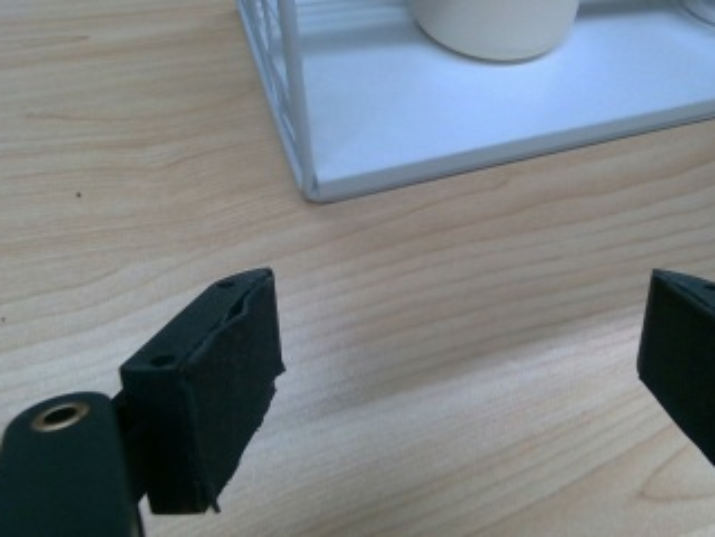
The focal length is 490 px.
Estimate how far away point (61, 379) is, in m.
0.150
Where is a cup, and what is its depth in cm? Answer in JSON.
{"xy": [503, 30], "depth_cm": 22.3}
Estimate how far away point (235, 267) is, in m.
0.178
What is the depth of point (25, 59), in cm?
23.1
